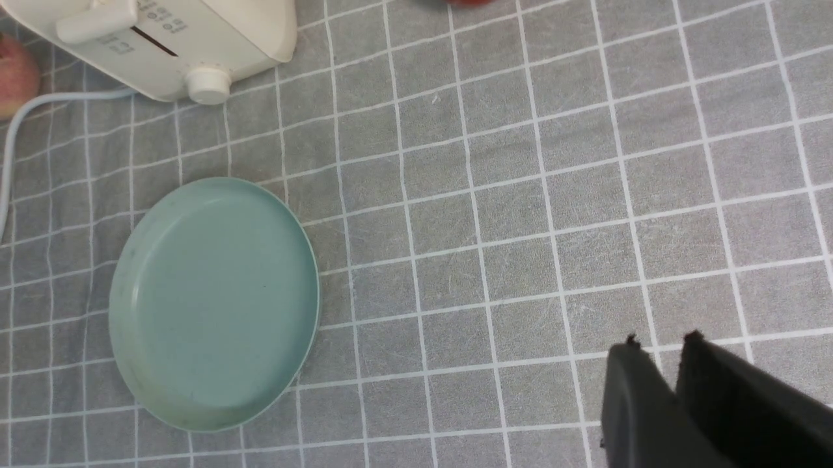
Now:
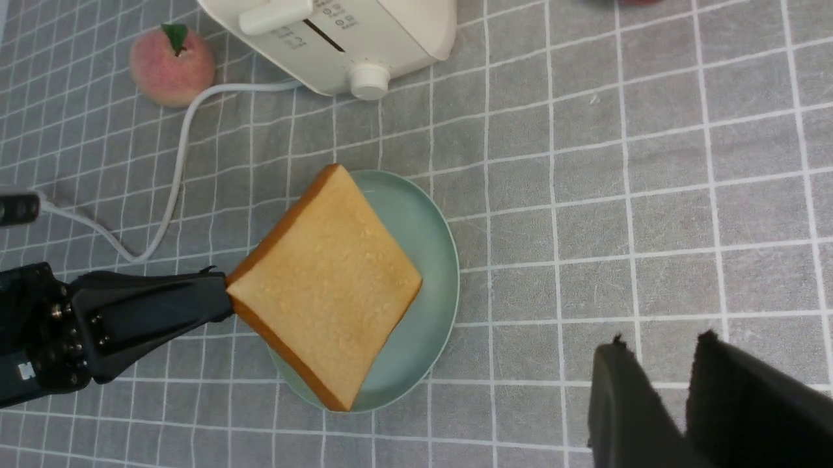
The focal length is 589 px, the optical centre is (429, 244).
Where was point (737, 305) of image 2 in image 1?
[571, 283]
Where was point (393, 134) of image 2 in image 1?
[241, 138]
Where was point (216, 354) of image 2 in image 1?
[66, 385]
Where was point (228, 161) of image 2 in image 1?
[63, 176]
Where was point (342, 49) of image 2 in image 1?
[175, 54]
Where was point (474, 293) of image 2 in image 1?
[336, 295]
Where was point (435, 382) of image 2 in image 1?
[303, 388]
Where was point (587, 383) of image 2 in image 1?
[448, 370]
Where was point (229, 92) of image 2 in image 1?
[58, 102]
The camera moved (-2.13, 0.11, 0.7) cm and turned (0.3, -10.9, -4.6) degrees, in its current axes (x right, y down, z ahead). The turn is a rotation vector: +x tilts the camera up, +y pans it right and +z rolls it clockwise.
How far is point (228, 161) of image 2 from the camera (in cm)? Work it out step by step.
In image 1: (63, 176)
Lens distortion: small
Without the rotation = (63, 176) rotated by (-0.3, 10.9, 4.6) degrees = (209, 163)
Shift in x = 209 - 228 = -19 px
Pixels from centre = 209 - 429 = -220 px
Depth = (focal length * move right - pixels from centre * move ahead) / shift = (589 * (-2.13) - (-220) * 0.7) / (-19) = (-1254.57 - (-154)) / (-19) = -1100.57 / (-19) = 57.9 cm
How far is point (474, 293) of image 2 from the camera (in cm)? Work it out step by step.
In image 1: (336, 295)
Lens distortion: small
Without the rotation = (336, 295) rotated by (-0.3, 10.9, 4.6) degrees = (445, 294)
Shift in x = 445 - 474 = -29 px
Pixels from centre = 445 - 429 = 16 px
Depth = (focal length * move right - pixels from centre * move ahead) / shift = (589 * (-2.13) - 16 * 0.7) / (-29) = (-1254.57 - 11.2) / (-29) = -1265.77 / (-29) = 43.6 cm
